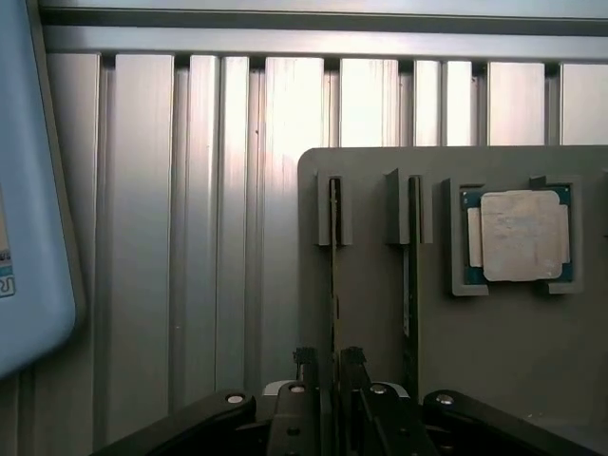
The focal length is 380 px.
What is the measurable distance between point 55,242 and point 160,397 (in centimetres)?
9.4

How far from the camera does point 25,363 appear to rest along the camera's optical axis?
16.2cm

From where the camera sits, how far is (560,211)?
17.8 centimetres

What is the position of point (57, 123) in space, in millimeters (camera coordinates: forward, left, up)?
(196, 130, 58)

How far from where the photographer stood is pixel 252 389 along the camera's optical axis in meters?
0.196

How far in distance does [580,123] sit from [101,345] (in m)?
0.281

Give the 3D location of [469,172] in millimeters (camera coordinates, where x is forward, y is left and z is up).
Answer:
(191, -86, 31)

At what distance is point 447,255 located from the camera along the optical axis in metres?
0.184

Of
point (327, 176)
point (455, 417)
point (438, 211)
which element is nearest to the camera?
point (455, 417)

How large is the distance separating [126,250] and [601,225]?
0.247 metres

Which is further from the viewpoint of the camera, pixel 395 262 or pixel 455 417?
pixel 395 262

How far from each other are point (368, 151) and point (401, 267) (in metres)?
0.062

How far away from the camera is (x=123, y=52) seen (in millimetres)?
198

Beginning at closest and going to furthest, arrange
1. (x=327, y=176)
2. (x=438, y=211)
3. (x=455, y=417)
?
(x=455, y=417) → (x=327, y=176) → (x=438, y=211)

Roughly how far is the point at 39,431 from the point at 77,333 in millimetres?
55

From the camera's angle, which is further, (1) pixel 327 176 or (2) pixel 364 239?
(2) pixel 364 239

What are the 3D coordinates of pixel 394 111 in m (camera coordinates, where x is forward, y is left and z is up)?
(0.200, -0.049, 0.065)

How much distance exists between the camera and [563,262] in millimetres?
178

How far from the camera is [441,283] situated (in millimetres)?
189

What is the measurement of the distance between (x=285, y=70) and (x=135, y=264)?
130mm

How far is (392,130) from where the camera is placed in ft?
0.653

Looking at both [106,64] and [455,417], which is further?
[106,64]

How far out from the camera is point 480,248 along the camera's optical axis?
0.178 m
